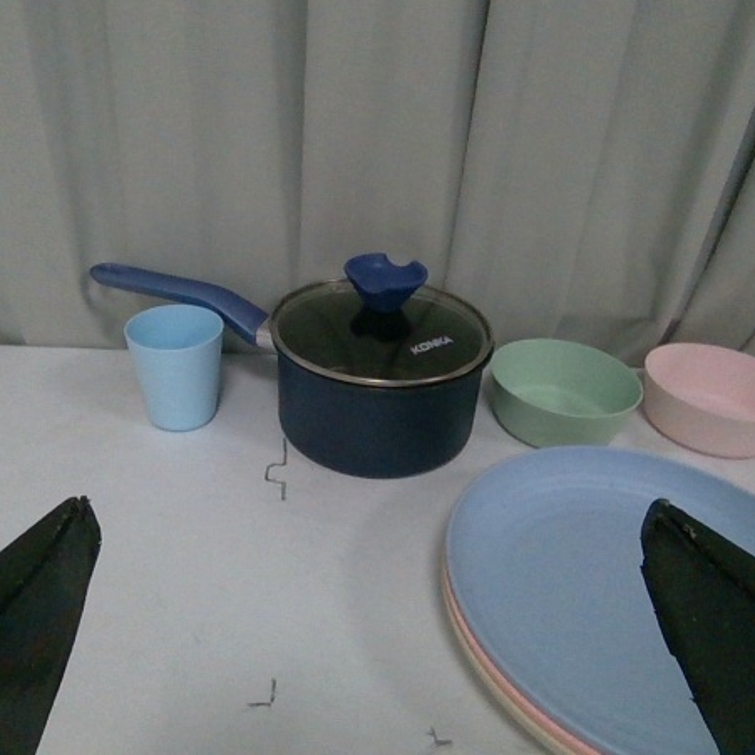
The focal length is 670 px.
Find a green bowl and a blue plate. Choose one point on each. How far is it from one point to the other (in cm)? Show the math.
Green bowl: at (559, 394), depth ≈ 59.1 cm
Blue plate: at (541, 553), depth ≈ 42.2 cm
Gap across the image ≈ 12.2 cm
Depth gap = 59.1 - 42.2 = 16.9 cm
Total distance = √(gap across the image² + depth gap²) = √(12.2² + 16.9²) = 20.8 cm
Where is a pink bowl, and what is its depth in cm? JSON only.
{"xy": [717, 385], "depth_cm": 59.6}
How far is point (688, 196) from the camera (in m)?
0.535
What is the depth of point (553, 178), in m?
0.521
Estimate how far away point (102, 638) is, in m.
0.378
